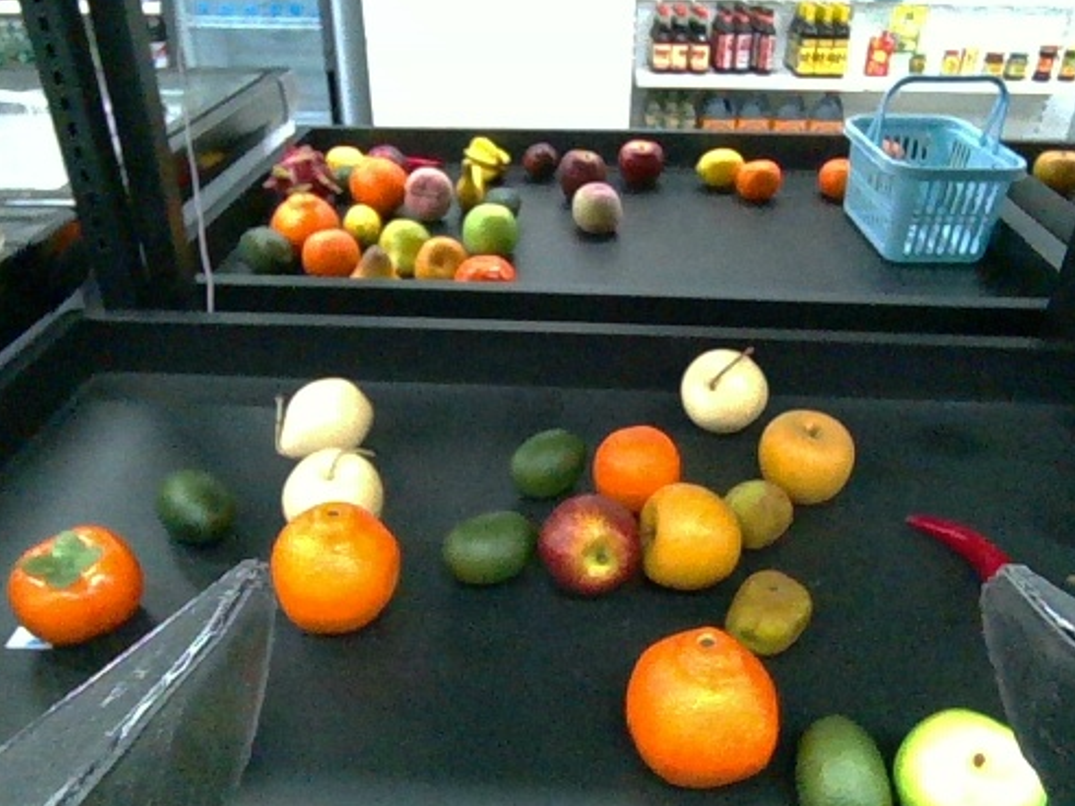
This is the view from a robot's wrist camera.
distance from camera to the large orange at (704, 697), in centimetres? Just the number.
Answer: 53.2
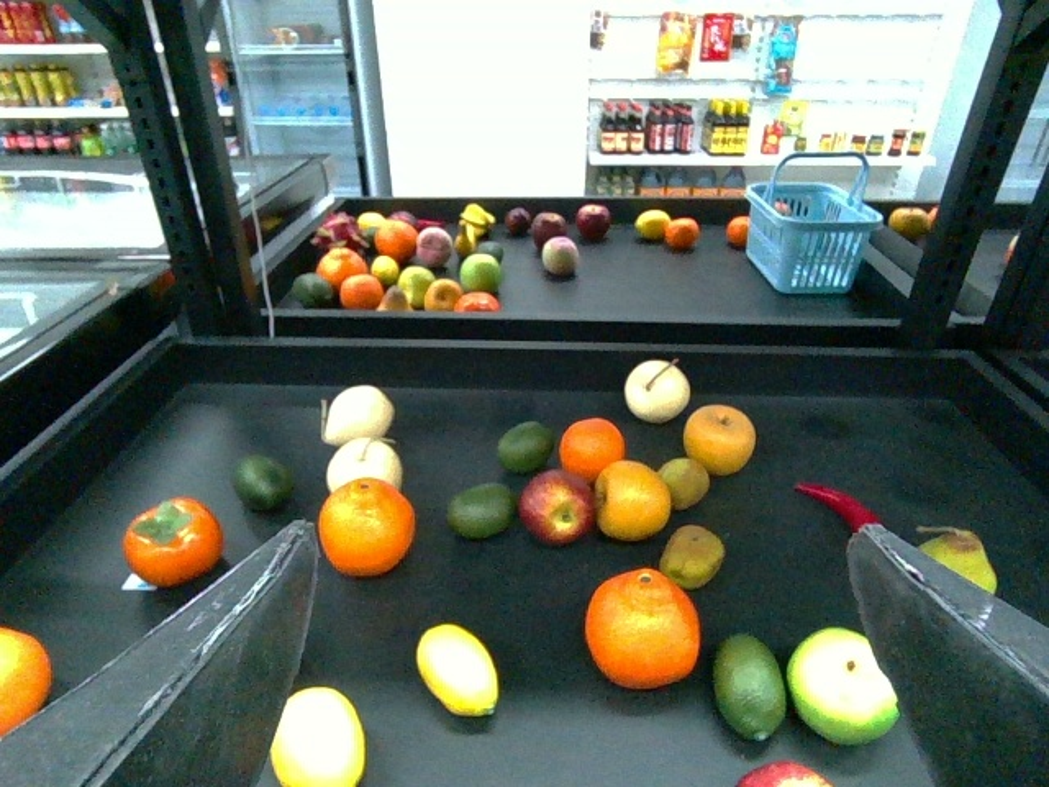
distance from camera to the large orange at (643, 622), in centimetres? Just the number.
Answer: 53.3
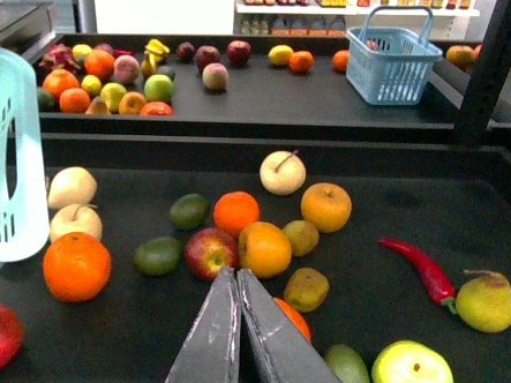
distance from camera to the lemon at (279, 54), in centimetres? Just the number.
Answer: 155.1
